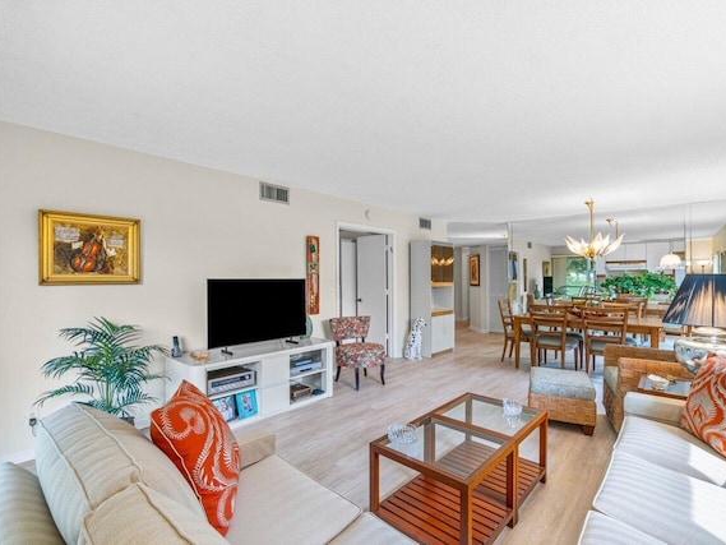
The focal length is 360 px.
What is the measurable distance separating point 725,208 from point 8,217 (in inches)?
317

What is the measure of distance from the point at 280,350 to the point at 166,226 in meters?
1.56

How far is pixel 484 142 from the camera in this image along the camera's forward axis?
9.51 ft

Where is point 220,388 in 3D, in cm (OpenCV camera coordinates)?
(-126, 102, 318)

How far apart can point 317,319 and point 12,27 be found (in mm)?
3541

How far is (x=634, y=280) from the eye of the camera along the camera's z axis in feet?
19.9

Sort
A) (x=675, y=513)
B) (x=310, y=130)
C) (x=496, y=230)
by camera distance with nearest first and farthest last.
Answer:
1. (x=675, y=513)
2. (x=310, y=130)
3. (x=496, y=230)

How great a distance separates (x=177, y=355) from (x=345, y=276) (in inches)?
123

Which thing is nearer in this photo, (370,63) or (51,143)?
(370,63)

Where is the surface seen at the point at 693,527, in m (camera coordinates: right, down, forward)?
(1.19, 0.92, 1.32)

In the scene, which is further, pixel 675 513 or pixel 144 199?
pixel 144 199

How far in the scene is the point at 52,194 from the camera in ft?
8.82

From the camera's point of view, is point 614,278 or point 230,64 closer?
point 230,64

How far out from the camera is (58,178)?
2712mm

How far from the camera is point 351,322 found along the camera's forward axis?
473 centimetres

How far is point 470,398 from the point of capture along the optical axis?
107 inches

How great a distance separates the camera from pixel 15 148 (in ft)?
8.36

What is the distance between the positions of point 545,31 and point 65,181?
3281mm

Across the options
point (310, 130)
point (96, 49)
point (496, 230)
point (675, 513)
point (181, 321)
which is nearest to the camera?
point (675, 513)

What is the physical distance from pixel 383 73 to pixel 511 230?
5.85 m

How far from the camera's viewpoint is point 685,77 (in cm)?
196

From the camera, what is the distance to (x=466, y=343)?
23.4 feet

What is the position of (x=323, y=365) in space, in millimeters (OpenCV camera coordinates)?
(-436, 1025, 3996)
